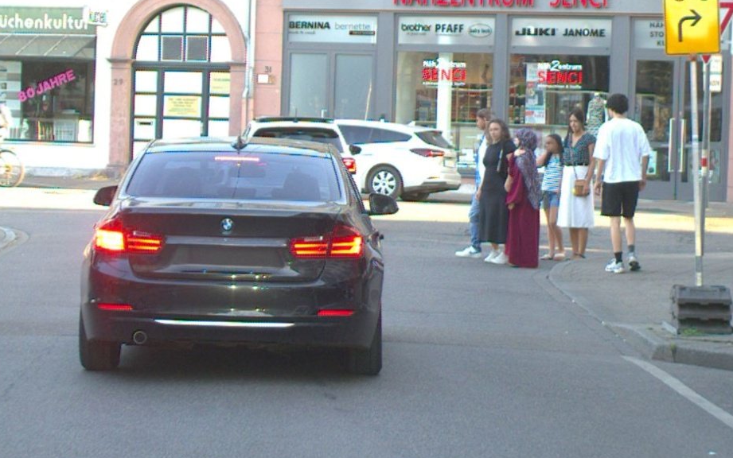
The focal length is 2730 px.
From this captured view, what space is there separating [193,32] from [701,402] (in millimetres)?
41011

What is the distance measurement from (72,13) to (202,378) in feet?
139

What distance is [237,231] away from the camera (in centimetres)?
1532

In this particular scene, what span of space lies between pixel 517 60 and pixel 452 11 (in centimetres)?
171

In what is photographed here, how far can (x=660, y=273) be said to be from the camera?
92.5 ft

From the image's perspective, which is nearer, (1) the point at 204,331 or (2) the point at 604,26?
(1) the point at 204,331

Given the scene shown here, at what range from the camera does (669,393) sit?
54.2ft

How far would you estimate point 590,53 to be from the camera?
57332 mm

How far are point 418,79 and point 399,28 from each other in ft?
3.82

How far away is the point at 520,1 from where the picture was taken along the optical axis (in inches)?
2103

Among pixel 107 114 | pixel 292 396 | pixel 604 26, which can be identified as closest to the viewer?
pixel 292 396

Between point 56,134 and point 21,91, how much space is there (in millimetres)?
1477

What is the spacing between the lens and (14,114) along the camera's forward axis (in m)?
49.6

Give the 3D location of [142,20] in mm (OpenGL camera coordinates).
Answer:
(-4654, 4322, -56662)

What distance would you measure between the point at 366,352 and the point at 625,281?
12.3m

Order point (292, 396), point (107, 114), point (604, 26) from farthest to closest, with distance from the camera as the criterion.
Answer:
point (107, 114)
point (604, 26)
point (292, 396)

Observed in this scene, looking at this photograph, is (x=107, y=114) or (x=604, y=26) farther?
(x=107, y=114)

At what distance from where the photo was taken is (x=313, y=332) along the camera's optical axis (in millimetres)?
15346

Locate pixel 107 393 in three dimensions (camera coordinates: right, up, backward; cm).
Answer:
(-143, -91, -1512)

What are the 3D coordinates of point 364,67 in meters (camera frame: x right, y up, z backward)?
(-0.03, 3.22, -54.88)

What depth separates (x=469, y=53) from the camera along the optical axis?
54167 mm

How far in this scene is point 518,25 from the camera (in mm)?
53706
